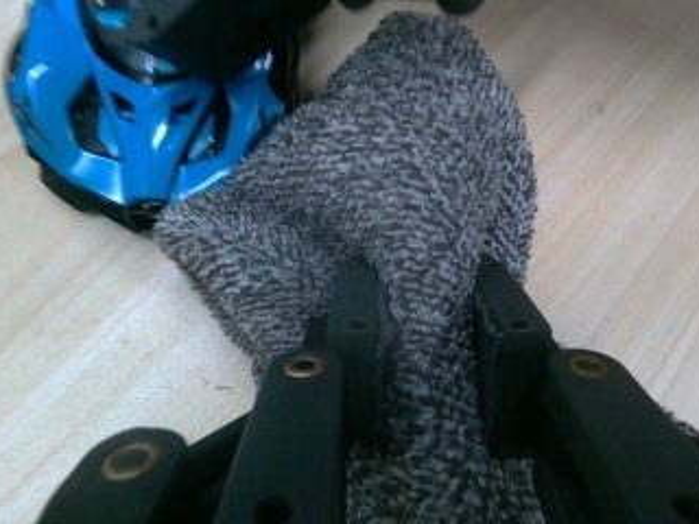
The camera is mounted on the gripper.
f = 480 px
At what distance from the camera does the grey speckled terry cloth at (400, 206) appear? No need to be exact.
0.09 m
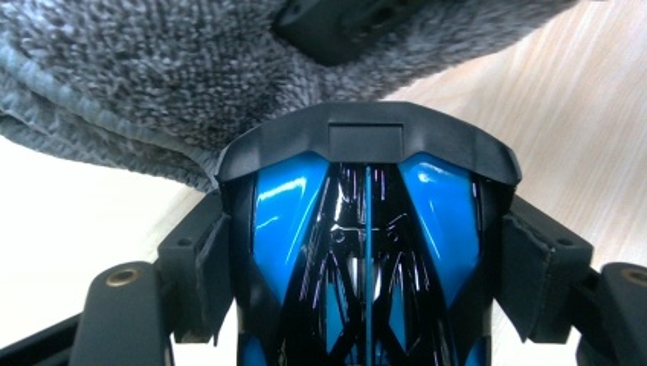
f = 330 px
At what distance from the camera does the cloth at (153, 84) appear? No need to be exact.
0.08 m
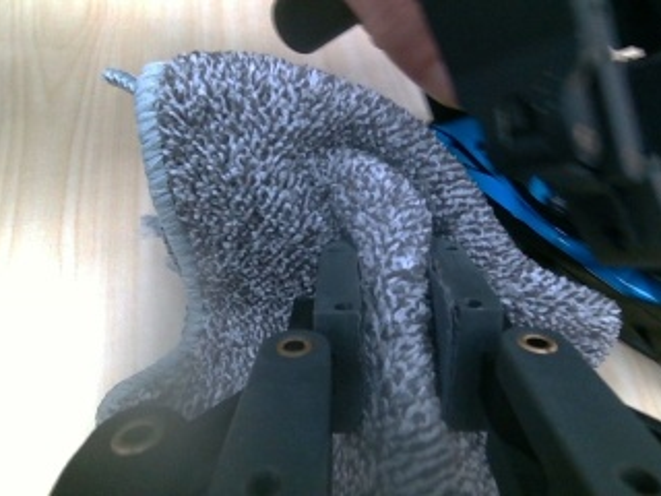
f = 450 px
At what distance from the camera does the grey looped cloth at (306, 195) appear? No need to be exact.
0.09 m
